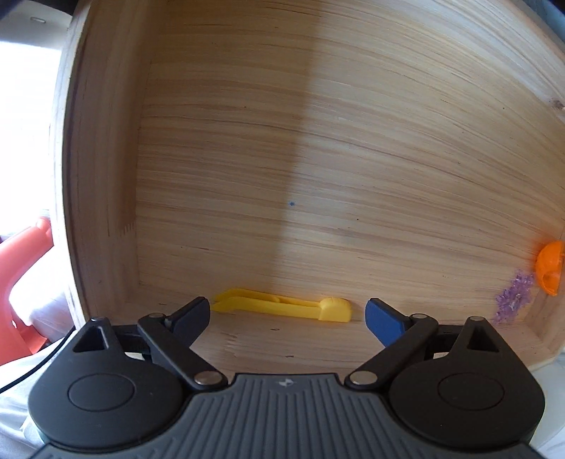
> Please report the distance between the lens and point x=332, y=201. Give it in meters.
About 0.149 m from the camera.
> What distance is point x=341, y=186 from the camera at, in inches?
Roughly 5.7 in.
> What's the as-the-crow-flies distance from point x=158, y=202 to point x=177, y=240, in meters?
About 0.028 m, straight-line.
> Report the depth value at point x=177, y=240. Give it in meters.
Close to 0.160 m.
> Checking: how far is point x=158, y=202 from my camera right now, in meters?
It's roughly 0.151 m from the lens.
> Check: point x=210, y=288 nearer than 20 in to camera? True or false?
true
